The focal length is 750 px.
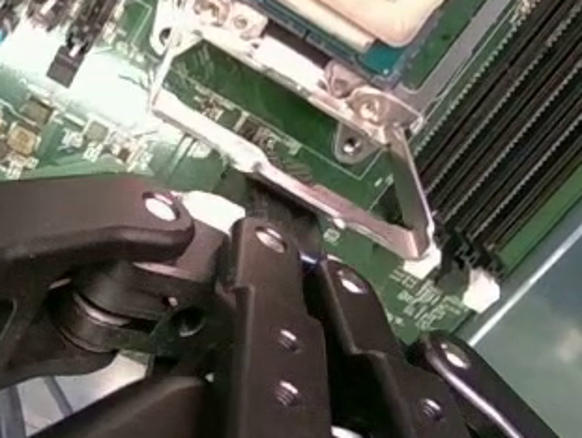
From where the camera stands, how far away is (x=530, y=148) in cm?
20.4

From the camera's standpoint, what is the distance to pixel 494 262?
0.685 feet

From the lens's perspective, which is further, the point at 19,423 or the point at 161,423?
the point at 19,423

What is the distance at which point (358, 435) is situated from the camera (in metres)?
0.098

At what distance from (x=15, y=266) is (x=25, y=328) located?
16mm

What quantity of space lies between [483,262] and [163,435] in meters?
0.149

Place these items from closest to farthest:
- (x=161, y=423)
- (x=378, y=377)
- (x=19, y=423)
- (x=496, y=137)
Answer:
(x=161, y=423)
(x=378, y=377)
(x=19, y=423)
(x=496, y=137)

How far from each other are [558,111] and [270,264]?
4.57 inches

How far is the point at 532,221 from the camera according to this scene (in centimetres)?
21.5

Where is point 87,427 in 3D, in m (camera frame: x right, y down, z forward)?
(-0.020, 0.021, 0.072)

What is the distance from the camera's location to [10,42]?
0.555ft

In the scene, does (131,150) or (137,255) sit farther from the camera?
(131,150)

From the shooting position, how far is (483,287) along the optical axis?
0.207 m

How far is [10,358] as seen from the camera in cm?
9.7

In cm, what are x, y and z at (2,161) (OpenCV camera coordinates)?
(-8.0, -1.6, 19.9)

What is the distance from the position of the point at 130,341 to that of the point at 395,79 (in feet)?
0.363

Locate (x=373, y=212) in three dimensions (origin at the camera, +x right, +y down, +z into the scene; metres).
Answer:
(0.022, -0.002, 0.211)

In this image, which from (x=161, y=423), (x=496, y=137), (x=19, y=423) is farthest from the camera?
(x=496, y=137)

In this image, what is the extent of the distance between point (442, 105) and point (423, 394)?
0.373ft

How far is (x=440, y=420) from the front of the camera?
0.316ft

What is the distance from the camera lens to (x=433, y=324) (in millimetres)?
232

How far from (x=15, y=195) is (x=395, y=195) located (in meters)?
0.126

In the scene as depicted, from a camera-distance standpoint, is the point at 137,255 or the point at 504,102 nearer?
the point at 137,255
